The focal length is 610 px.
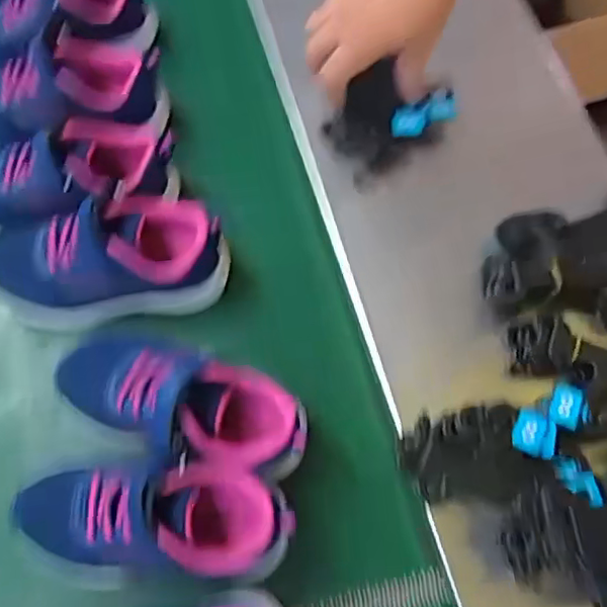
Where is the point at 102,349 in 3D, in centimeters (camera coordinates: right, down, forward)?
(-13.6, 3.1, 41.2)

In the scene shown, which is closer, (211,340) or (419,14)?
(419,14)

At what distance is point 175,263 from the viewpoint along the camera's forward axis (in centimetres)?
41.9

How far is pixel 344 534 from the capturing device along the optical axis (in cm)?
41.9

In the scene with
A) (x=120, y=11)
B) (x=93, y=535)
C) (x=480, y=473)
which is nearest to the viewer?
(x=93, y=535)

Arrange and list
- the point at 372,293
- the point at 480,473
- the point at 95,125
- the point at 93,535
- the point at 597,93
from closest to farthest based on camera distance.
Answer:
the point at 93,535 → the point at 480,473 → the point at 95,125 → the point at 372,293 → the point at 597,93

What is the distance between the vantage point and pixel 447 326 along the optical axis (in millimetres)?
799

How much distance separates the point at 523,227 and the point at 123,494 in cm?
33.2

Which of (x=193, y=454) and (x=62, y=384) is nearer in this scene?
(x=193, y=454)

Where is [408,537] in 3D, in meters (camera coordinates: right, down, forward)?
(0.071, 0.159, 0.419)

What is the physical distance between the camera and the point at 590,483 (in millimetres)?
387

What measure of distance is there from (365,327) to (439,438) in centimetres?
10.3

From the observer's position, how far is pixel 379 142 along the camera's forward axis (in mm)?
498

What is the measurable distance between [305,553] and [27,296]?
265mm

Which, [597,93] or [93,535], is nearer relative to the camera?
[93,535]

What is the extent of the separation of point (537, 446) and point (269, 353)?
0.204m

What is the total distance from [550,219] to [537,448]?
16.7 centimetres

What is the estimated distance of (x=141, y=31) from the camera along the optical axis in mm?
546

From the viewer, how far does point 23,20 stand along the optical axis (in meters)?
0.496

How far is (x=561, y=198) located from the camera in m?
0.783

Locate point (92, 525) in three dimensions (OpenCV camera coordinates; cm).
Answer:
(-12.4, 13.0, 35.9)

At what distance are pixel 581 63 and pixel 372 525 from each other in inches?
45.03

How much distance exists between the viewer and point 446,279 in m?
0.794
